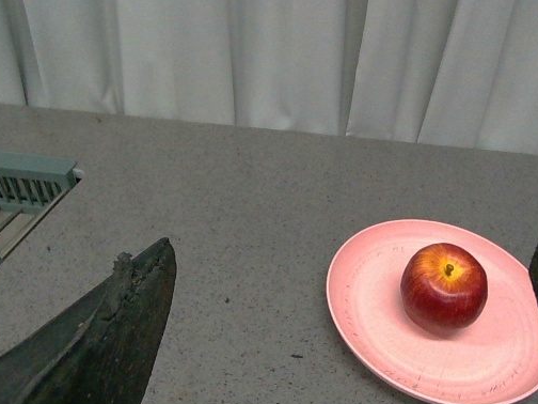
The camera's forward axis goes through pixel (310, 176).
**Question:** Please provide the x, y, z coordinates, in meters, of the apple in a frame centered at the closed fingertips of the gripper and aligned with the camera (x right, y down, z forward).
**Answer:** (0.110, 0.079, 0.279)

